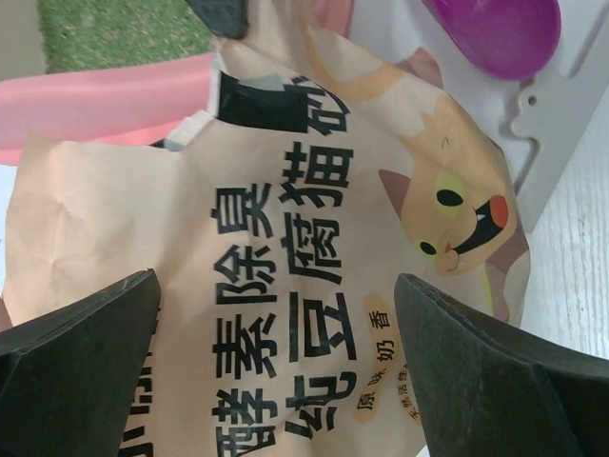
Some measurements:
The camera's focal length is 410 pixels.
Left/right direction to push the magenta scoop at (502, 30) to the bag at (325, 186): left.
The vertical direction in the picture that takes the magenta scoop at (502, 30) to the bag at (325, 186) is down.
